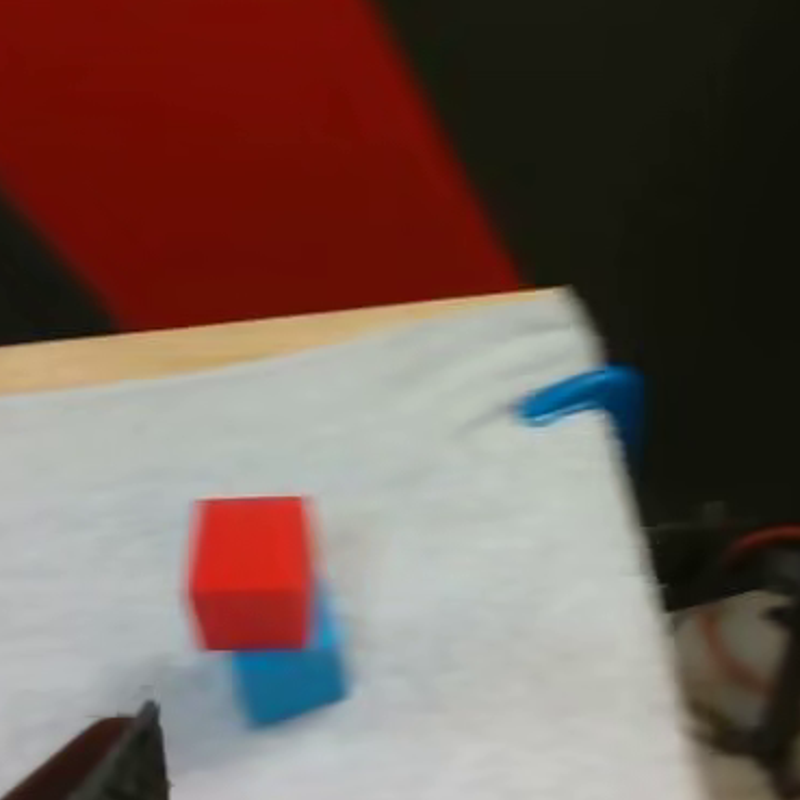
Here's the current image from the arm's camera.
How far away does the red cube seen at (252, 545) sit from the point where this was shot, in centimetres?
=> About 45.6 centimeters.
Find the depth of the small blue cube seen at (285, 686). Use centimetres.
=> About 48.7 centimeters.
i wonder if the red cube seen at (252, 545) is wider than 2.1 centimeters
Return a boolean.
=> True
